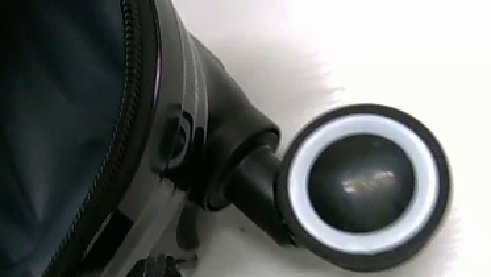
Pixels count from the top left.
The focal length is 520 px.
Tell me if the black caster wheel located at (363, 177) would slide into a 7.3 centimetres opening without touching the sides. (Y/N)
Y
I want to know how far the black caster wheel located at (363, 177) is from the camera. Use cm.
16.0 centimetres
